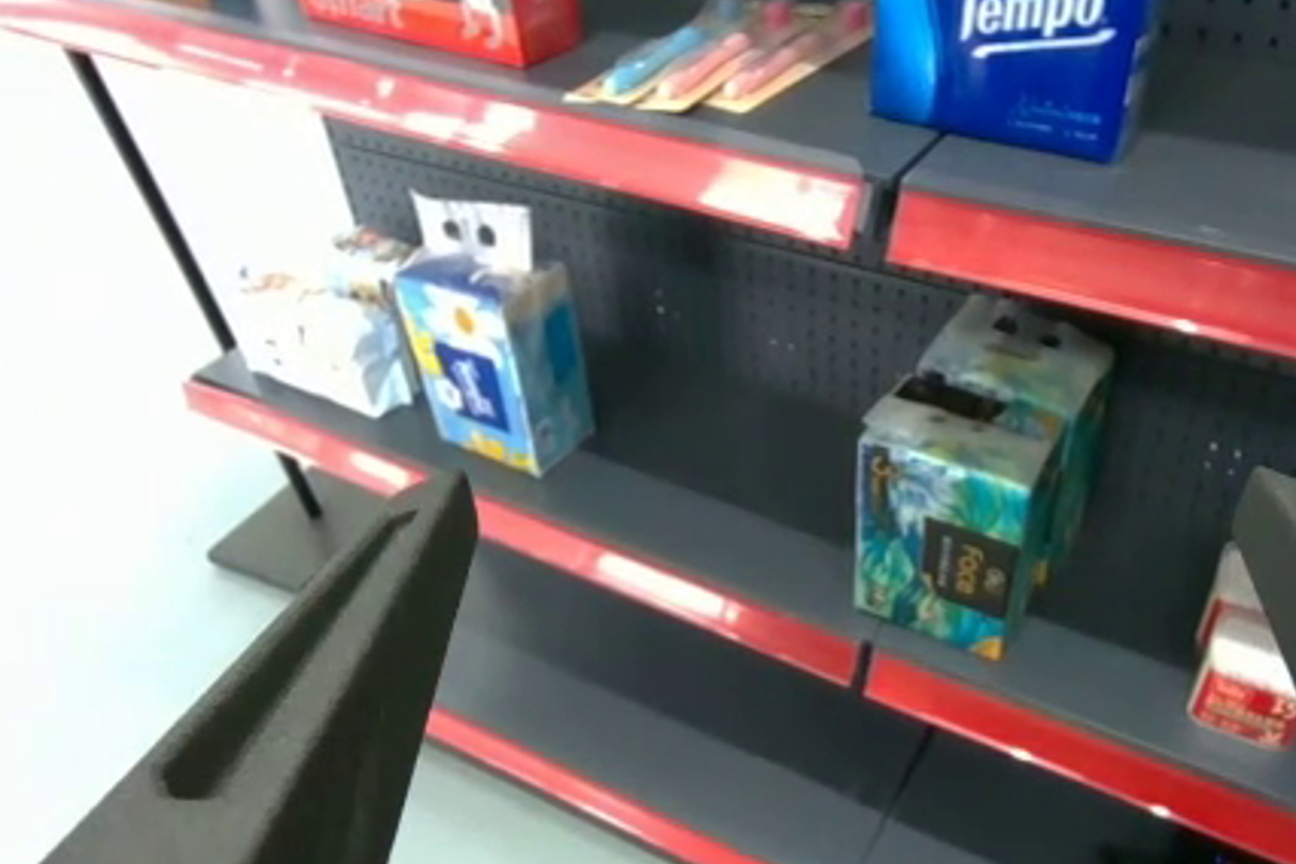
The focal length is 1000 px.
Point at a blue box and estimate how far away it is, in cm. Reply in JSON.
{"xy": [1008, 53], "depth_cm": 55.5}
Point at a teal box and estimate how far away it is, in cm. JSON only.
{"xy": [953, 476], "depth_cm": 69.4}
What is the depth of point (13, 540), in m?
1.578
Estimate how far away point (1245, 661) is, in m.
0.709
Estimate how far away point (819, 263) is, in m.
0.920
